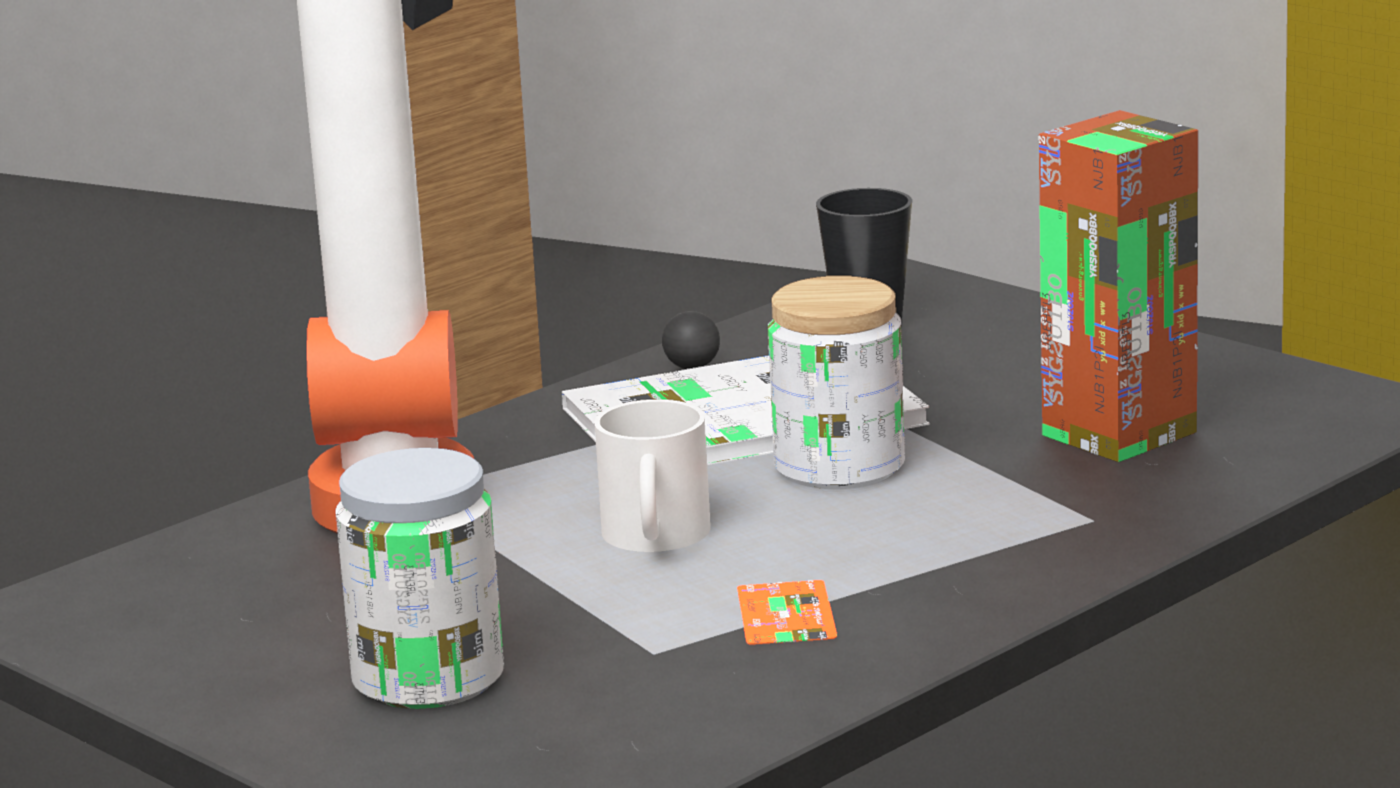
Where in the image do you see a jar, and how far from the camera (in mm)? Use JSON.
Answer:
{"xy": [836, 382], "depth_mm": 2115}

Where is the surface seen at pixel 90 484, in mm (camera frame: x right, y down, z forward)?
(-794, 118, 4226)

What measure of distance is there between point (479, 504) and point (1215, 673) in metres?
1.83

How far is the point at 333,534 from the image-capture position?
2.12 m

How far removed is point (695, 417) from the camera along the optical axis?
6.841 ft

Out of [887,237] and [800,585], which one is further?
[887,237]

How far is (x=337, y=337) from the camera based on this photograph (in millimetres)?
2087

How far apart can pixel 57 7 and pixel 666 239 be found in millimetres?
1185

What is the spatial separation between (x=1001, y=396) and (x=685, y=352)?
23.4 cm

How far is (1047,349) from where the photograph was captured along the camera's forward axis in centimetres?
219.4

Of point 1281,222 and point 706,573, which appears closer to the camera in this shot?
point 706,573

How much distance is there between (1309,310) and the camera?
13.959ft

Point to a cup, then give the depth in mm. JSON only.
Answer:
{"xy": [867, 236], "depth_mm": 2389}

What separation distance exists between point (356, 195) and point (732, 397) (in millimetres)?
364

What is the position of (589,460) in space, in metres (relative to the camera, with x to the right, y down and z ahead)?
(-0.076, 0.045, 2.218)

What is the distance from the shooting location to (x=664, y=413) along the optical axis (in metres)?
2.10

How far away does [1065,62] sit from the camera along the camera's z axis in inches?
181.13

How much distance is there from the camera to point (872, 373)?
2120mm

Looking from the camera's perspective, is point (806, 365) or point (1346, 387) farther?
point (1346, 387)
